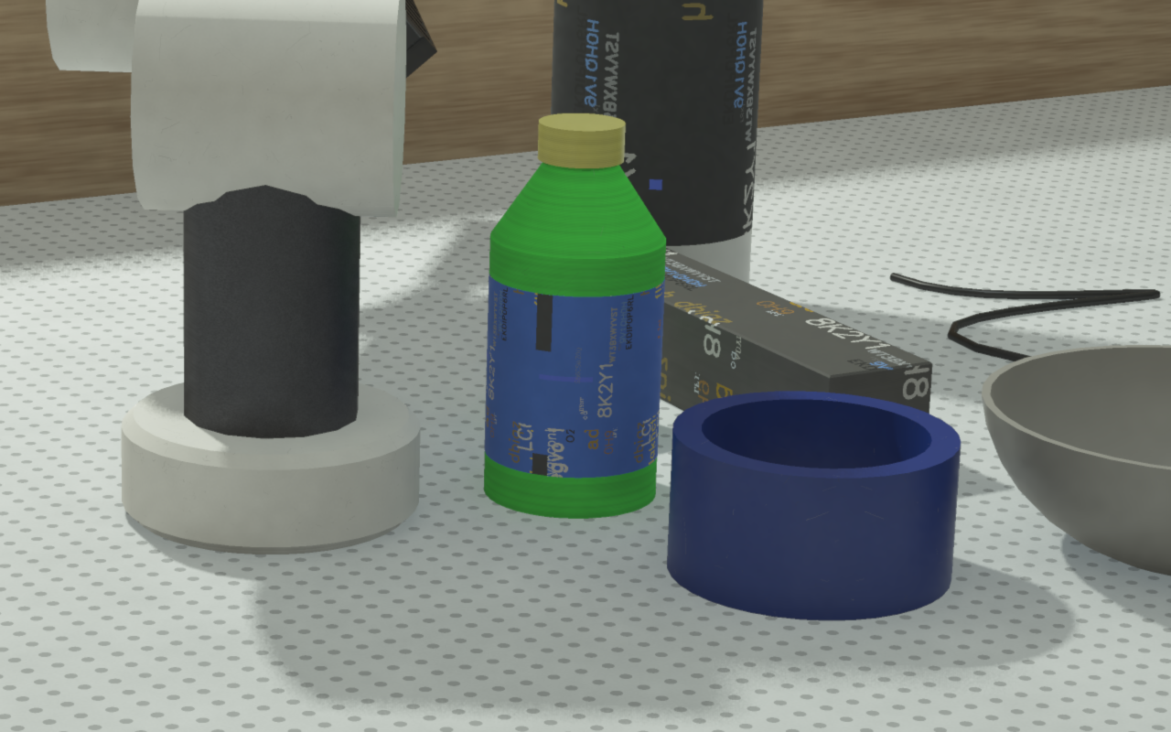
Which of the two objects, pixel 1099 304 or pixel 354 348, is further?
pixel 1099 304

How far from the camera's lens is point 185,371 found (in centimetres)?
106.0

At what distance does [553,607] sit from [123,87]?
23.56 inches

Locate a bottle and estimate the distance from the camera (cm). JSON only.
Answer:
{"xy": [574, 332], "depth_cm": 106.4}

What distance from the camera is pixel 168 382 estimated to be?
1225 mm

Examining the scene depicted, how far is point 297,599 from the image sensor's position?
0.998 meters

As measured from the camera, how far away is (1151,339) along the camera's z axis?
1.333 metres

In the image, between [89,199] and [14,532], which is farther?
[89,199]

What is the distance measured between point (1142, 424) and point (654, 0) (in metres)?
0.280

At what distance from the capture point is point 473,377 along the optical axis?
1.245 m

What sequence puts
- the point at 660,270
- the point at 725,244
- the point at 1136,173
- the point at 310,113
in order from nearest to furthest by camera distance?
the point at 310,113, the point at 660,270, the point at 725,244, the point at 1136,173

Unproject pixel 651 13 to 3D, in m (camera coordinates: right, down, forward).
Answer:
(0.027, -0.144, 1.270)

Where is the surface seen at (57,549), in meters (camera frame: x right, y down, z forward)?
(-0.176, 0.061, 1.036)

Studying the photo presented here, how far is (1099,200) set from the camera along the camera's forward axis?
1585 mm

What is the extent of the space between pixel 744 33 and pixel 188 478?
369 mm

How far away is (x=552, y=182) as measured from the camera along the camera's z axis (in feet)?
3.503

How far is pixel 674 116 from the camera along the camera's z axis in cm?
128.3

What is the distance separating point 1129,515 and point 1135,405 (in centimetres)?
12.8
